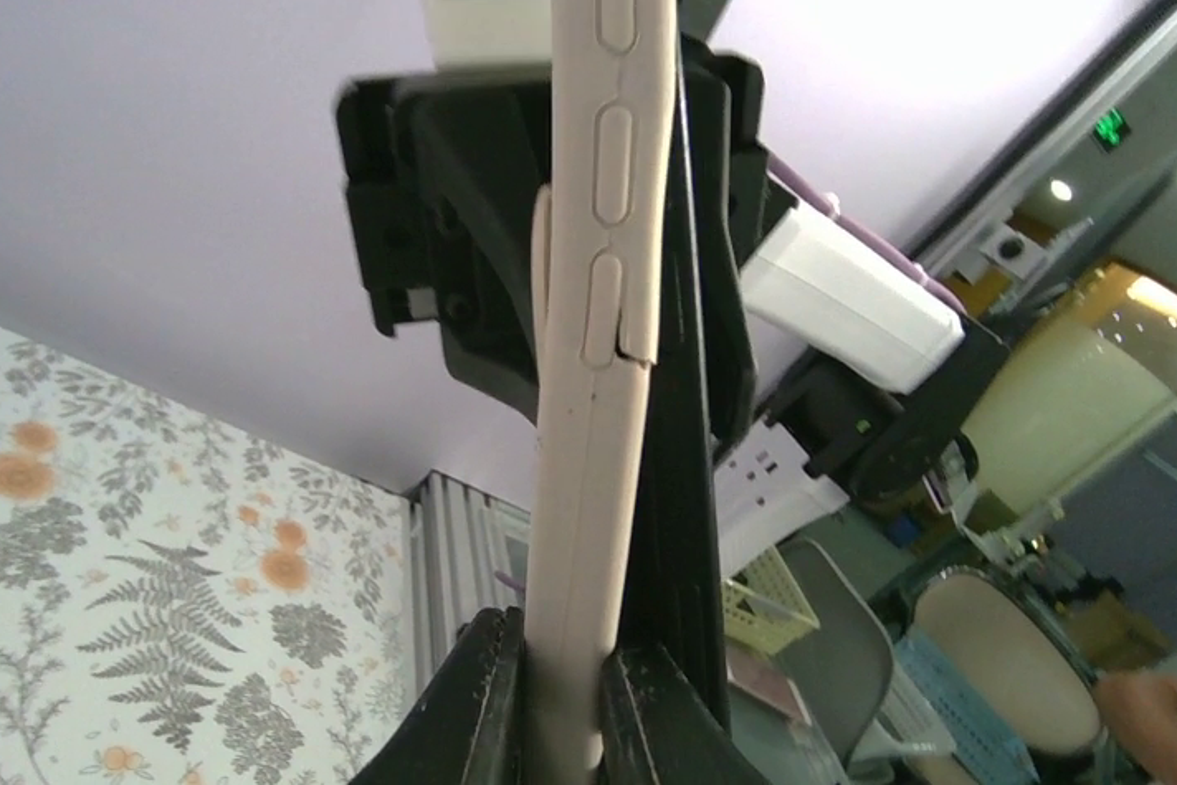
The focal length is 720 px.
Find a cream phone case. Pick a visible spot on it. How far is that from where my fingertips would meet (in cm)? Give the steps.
Where the fingertips would meet: pixel (560, 645), depth ≈ 9.5 cm
Cream phone case: pixel (599, 214), depth ≈ 7.5 cm
Forward = object depth − fingertip depth = 7.5 − 9.5 = -2.0 cm
Right of the fingertips ≈ 0.4 cm
Down from the fingertips ≈ -5.2 cm
Distance = √(forward² + right² + down²) = √((-2.0)² + 0.4² + (-5.2)²) = 5.6 cm
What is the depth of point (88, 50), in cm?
53.9
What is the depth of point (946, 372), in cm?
40.2
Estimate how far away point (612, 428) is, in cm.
7.8
